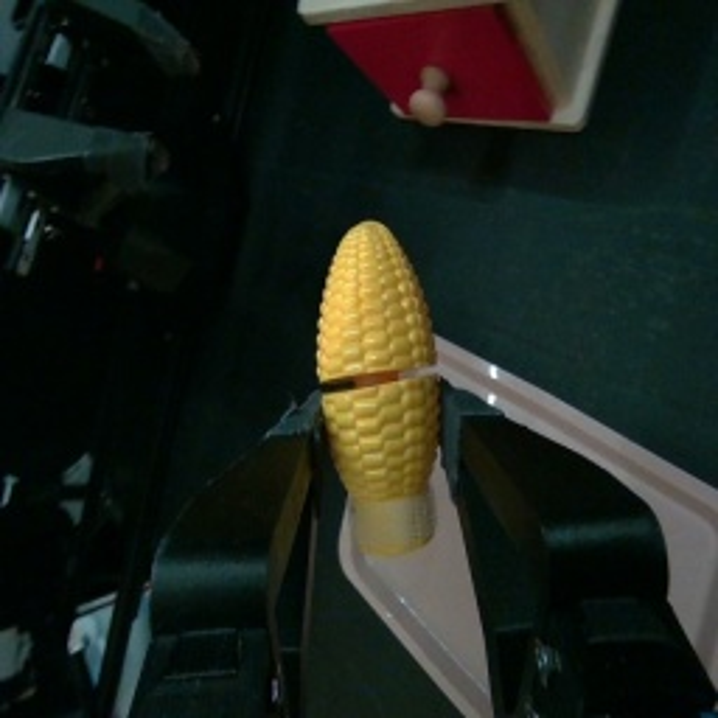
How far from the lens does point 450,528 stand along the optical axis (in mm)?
273

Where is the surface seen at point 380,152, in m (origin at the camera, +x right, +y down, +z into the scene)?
(0.015, -0.124, 0.356)

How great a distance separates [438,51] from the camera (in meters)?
0.245

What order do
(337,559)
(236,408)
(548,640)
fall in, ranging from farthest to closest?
(236,408) → (337,559) → (548,640)

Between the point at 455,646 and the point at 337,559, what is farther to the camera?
the point at 337,559

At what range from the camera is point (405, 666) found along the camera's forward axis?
28.0cm

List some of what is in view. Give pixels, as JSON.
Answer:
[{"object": "corn", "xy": [382, 380]}]

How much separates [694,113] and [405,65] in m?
0.155

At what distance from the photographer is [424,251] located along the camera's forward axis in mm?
314

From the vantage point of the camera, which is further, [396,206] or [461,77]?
[396,206]

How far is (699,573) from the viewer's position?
193mm

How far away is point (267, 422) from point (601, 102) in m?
0.311

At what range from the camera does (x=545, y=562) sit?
0.073 meters

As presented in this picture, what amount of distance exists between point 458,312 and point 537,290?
5.1 cm

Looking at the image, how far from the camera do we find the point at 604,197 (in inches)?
9.43

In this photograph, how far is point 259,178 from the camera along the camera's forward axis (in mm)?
469

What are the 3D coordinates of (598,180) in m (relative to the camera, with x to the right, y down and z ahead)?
(0.132, -0.073, 0.243)
